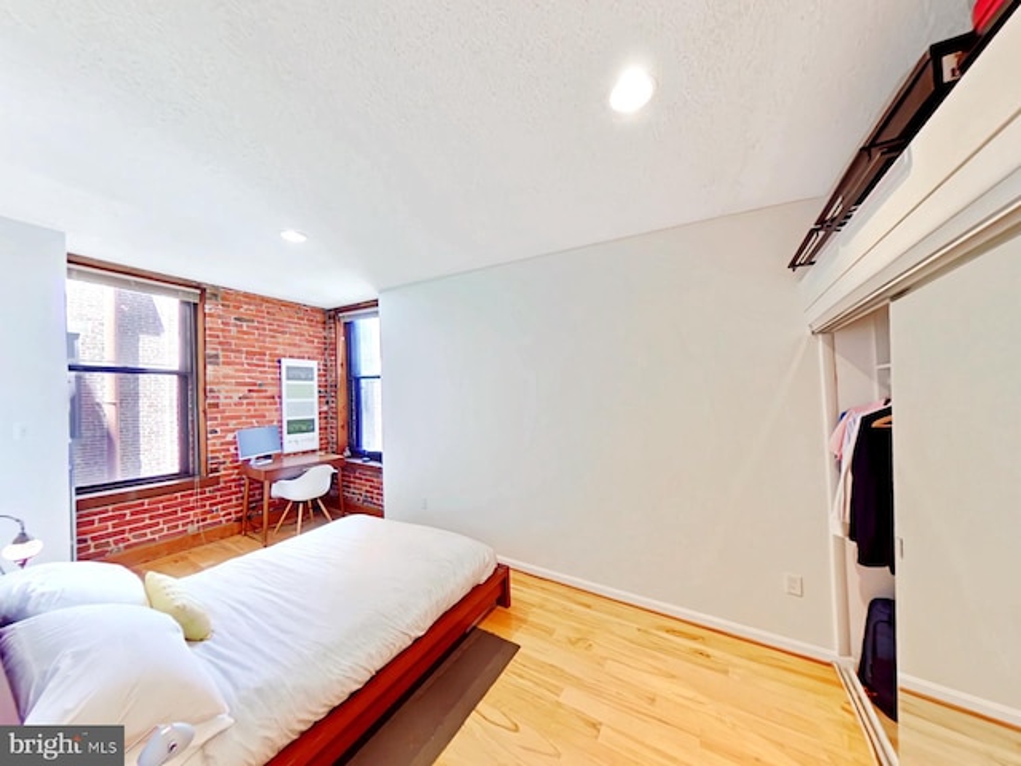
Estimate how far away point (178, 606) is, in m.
1.43
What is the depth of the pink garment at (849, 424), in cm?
174.1
